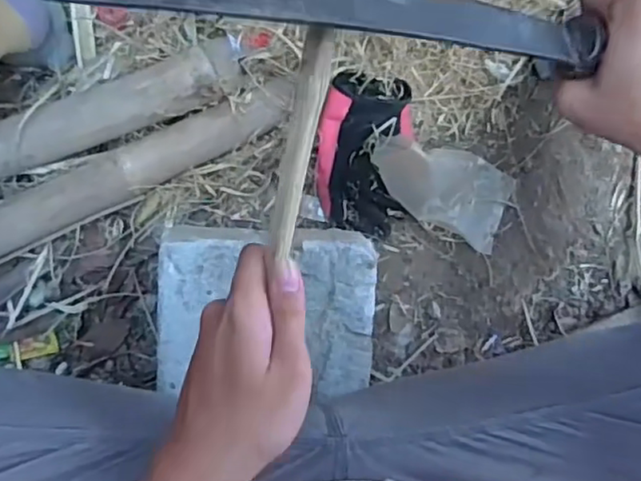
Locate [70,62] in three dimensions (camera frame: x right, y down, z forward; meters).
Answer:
(-0.254, -0.181, 0.625)

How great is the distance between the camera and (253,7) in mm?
278

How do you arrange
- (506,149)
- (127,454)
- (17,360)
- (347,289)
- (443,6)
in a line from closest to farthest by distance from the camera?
(443,6) → (127,454) → (347,289) → (17,360) → (506,149)

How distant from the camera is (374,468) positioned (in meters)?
0.410

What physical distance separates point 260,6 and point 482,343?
0.512m

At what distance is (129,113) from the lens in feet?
1.900

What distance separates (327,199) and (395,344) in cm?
17.9

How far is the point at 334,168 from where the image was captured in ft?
2.066

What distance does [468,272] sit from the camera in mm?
688

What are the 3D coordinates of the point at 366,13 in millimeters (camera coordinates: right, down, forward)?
(23, -113, 306)

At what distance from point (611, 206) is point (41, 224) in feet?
2.028

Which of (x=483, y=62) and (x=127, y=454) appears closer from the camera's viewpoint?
(x=127, y=454)

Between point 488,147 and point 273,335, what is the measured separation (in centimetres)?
43.8

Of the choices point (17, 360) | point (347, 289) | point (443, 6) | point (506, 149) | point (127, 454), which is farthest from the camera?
point (506, 149)

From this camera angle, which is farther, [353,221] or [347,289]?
[353,221]

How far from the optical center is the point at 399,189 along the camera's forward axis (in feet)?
2.051

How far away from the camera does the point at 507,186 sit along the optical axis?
0.690 m

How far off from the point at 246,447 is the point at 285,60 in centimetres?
40.0

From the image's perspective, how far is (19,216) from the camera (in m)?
0.576

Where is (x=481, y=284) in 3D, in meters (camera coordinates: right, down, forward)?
(0.181, 0.050, 0.689)

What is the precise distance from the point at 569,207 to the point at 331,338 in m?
0.339

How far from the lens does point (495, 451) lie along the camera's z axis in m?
0.408

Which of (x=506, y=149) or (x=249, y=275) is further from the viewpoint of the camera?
(x=506, y=149)
